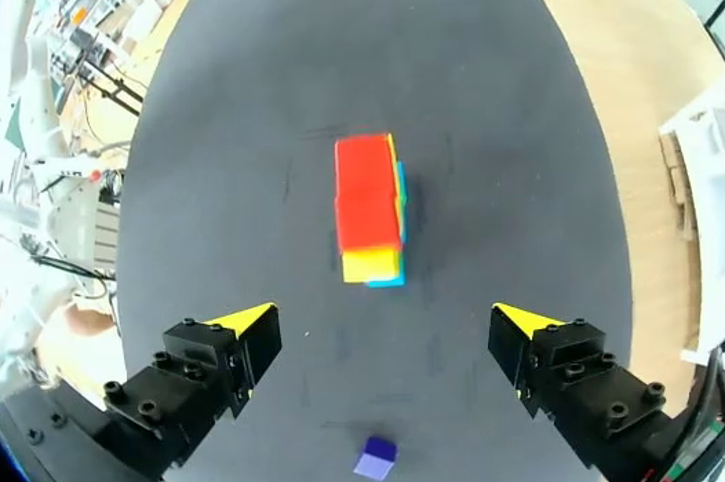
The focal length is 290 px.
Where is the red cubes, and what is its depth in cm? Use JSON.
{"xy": [363, 192], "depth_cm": 14.9}
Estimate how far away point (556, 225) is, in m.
0.248
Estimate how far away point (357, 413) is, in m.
0.228
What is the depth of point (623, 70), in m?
1.034
